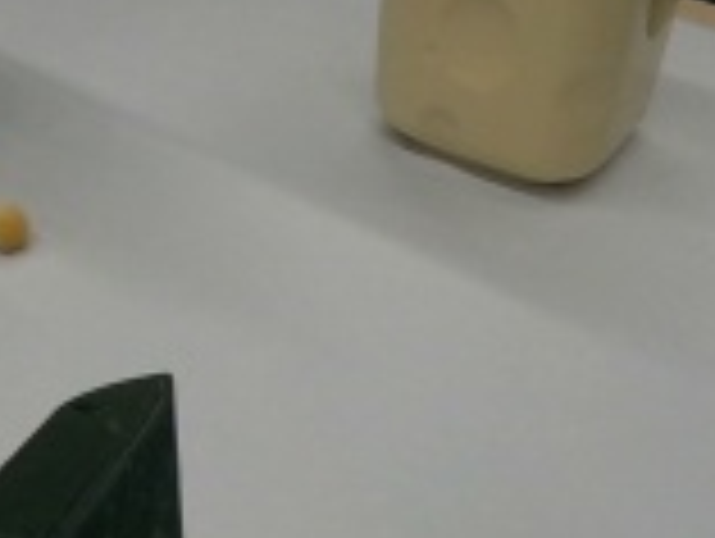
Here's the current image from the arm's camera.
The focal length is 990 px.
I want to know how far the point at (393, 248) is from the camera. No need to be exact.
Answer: 0.29m.
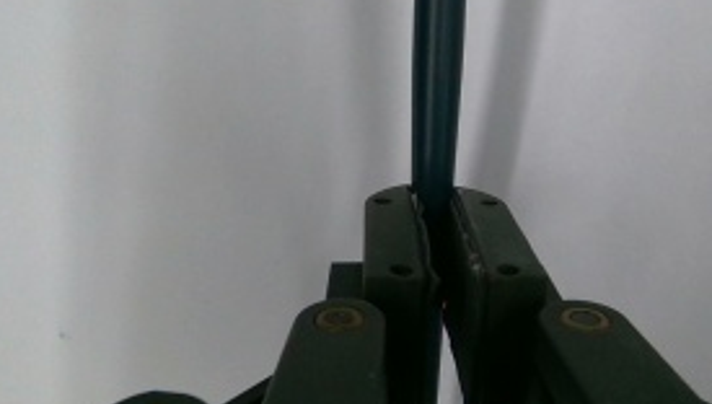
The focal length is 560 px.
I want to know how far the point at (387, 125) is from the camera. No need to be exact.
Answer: 0.13m.
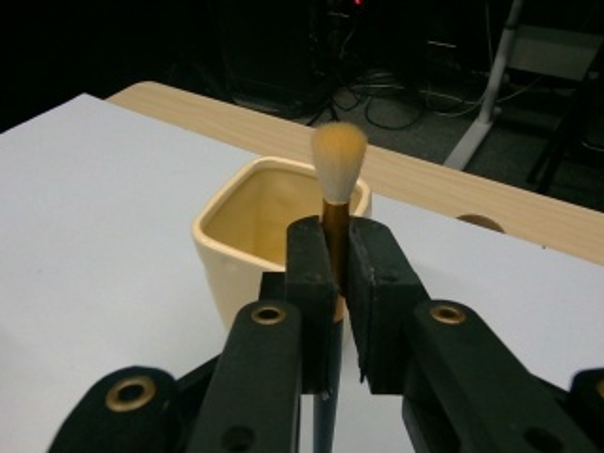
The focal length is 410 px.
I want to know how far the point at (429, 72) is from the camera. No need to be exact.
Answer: 1.97m.
